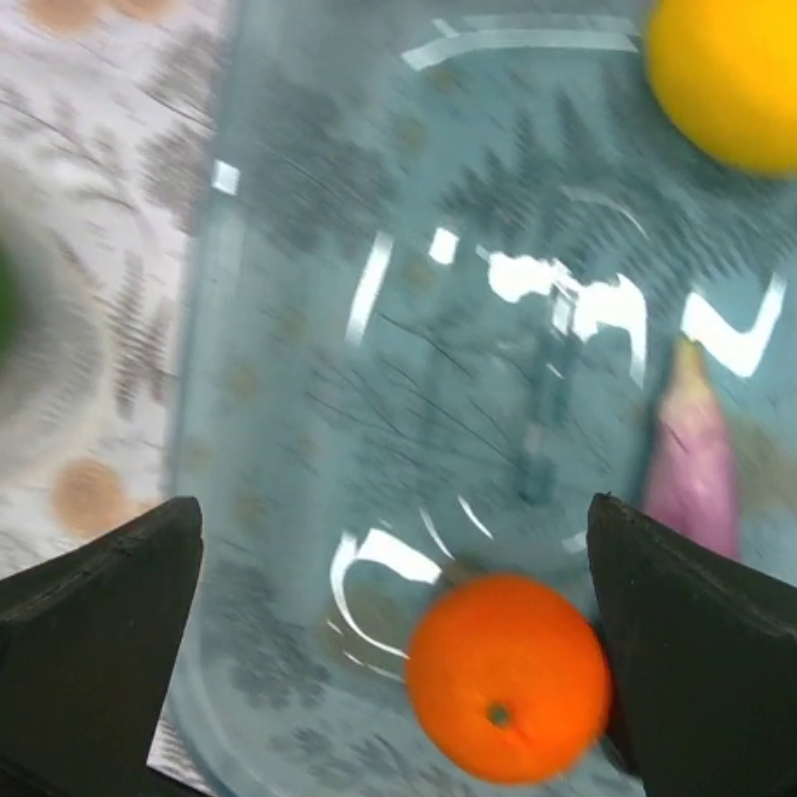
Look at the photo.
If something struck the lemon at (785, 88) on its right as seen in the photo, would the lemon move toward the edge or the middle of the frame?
The middle.
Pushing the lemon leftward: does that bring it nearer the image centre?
Yes.
